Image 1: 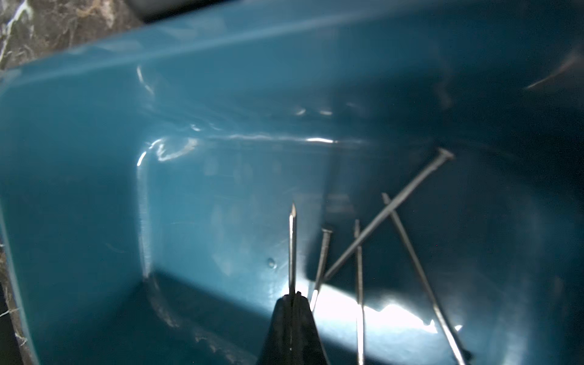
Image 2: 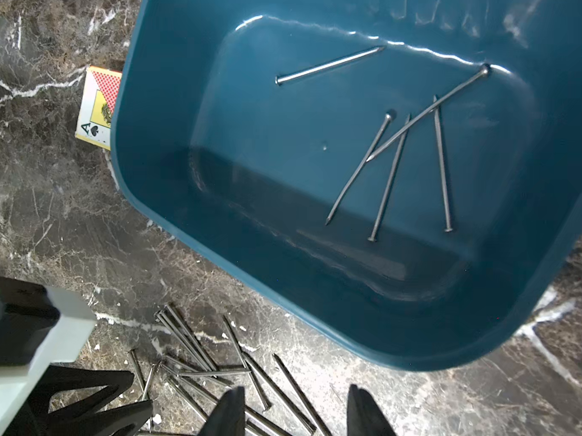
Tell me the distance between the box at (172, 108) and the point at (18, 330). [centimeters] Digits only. 15.7
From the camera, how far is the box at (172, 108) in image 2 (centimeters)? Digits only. 21.9
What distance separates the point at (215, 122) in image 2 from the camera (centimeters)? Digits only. 23.6
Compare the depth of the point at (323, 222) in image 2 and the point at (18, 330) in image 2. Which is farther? point at (323, 222) in image 2
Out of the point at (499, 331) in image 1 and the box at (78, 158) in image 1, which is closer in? point at (499, 331) in image 1
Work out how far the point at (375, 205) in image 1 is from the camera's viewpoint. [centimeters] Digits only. 8.9
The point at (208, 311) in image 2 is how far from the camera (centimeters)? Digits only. 23.6
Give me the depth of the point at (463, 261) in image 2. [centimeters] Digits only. 15.9
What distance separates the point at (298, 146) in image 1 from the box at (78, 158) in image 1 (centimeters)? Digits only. 12.4
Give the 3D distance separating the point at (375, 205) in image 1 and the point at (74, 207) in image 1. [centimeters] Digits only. 16.6
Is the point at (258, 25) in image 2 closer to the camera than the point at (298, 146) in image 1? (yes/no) no
